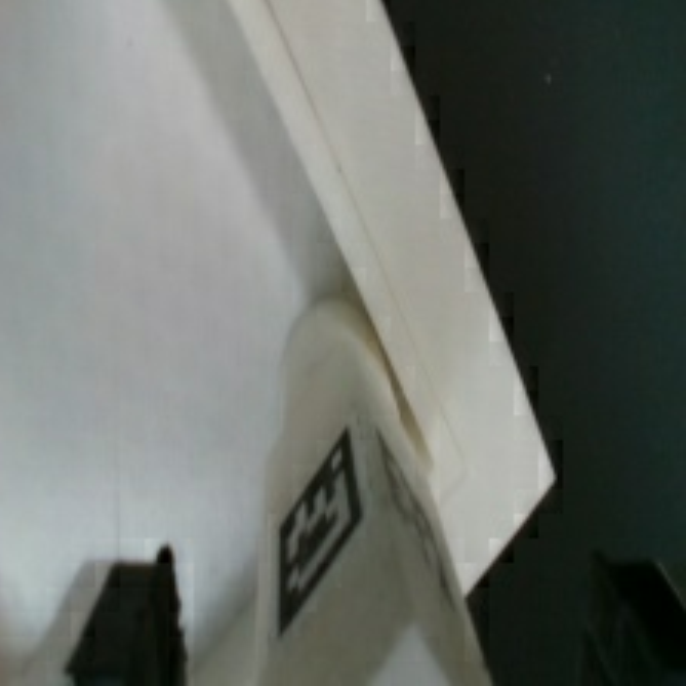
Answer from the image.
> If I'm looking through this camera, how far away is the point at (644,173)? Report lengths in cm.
16.0 centimetres.
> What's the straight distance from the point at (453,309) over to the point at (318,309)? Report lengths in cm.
4.0 centimetres.
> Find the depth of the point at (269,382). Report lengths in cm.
15.5 centimetres.
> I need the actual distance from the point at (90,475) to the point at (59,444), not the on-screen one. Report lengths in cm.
1.0 centimetres.
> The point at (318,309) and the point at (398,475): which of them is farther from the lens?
The point at (318,309).
